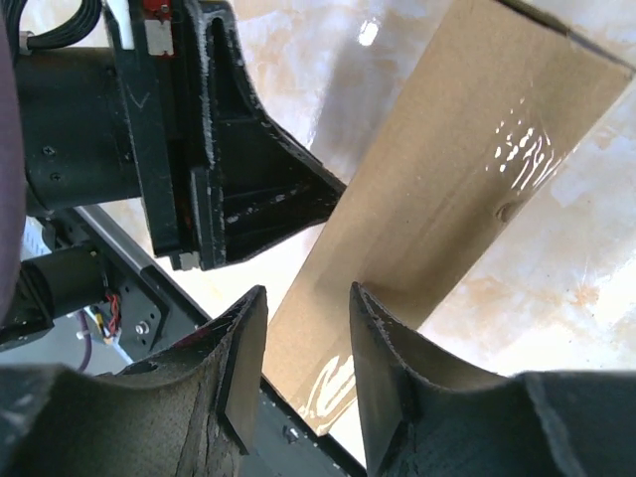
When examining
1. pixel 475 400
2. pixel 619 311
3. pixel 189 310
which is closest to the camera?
pixel 475 400

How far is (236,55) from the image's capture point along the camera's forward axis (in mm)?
119

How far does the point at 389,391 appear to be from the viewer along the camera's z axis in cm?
6.9

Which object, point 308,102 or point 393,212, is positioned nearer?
point 393,212

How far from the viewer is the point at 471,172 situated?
0.116 meters

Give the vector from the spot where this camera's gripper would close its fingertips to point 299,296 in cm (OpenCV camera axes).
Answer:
(-0.4, 0.3, 1.9)

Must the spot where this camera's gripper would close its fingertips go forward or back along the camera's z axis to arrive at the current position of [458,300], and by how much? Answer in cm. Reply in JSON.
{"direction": "forward", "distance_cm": 7.9}

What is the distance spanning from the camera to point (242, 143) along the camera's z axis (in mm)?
151

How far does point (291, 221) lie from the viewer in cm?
18.8

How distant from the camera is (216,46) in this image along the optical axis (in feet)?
0.390

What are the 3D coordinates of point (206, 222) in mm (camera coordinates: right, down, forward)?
(-42, -7, 146)

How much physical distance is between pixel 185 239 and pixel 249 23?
0.170 metres

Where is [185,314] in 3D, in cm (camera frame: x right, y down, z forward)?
(-12.4, 6.8, 36.2)

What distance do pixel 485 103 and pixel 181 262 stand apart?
0.391ft

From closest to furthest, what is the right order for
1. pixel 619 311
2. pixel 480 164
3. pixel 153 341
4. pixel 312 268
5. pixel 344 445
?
pixel 480 164 → pixel 312 268 → pixel 619 311 → pixel 344 445 → pixel 153 341

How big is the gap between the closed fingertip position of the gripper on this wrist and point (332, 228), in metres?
0.027

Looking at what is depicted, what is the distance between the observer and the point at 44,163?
12.2cm

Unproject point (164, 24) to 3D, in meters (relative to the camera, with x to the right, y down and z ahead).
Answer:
(-0.043, -0.061, 0.107)

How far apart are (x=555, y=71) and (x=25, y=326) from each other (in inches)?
15.59

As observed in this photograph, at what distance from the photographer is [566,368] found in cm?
20.7

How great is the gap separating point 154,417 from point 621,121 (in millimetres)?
209

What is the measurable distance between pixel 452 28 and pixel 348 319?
107 millimetres

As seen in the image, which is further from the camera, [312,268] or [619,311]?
[619,311]

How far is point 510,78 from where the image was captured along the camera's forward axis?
0.344 ft

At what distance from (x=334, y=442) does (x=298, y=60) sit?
0.286 metres

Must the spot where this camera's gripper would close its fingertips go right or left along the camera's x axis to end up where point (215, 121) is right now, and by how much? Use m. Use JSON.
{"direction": "left", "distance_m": 0.030}

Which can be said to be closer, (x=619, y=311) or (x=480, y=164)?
(x=480, y=164)
